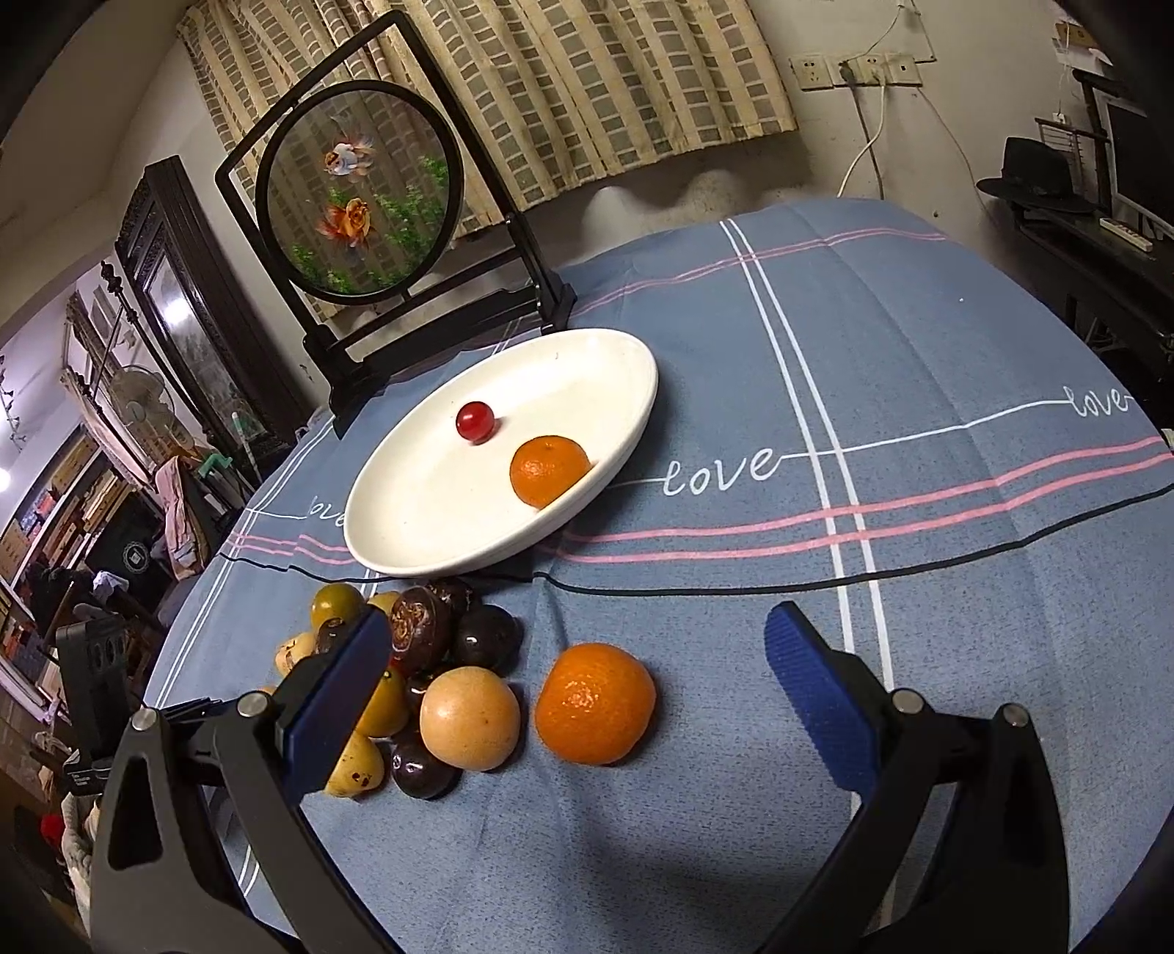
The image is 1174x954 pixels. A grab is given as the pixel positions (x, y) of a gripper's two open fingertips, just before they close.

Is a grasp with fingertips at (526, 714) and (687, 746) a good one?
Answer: Yes

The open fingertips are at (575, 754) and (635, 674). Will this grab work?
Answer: No

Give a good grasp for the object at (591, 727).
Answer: [[550, 782], [657, 643]]

